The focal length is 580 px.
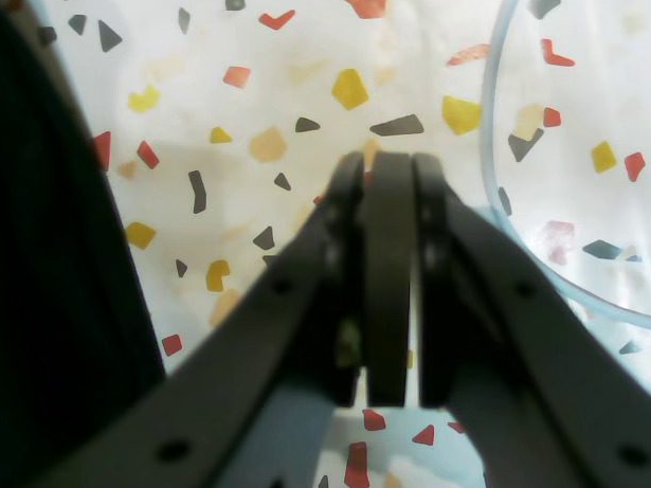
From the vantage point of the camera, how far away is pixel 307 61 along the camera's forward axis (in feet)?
0.628

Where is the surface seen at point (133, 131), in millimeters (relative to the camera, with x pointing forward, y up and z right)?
(216, 40, -67)

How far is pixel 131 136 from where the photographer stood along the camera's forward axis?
21.7 cm

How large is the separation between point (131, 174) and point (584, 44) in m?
0.160

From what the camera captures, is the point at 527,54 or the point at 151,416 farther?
the point at 527,54

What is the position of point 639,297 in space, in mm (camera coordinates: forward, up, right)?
(172, -17, 99)

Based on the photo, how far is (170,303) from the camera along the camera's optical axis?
22.6cm

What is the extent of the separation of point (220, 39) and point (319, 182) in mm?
57

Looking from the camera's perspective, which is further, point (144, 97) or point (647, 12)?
point (144, 97)

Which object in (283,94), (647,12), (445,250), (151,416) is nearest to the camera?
(151,416)

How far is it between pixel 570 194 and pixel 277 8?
11.1 cm

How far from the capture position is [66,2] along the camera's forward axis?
0.215 metres

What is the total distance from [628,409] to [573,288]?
12.7cm

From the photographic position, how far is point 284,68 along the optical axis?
19.4 cm

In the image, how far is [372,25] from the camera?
183 millimetres

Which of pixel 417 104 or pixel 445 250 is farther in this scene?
pixel 417 104

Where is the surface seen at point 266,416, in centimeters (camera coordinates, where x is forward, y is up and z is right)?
(6.6, -1.9, -0.6)

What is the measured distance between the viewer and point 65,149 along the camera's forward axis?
22.2 cm

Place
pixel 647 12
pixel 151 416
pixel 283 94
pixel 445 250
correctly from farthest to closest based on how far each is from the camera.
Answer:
pixel 283 94
pixel 647 12
pixel 445 250
pixel 151 416

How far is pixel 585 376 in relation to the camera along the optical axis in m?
0.065

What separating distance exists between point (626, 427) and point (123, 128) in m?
0.199

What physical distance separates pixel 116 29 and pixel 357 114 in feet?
0.295

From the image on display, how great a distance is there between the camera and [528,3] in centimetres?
16.7
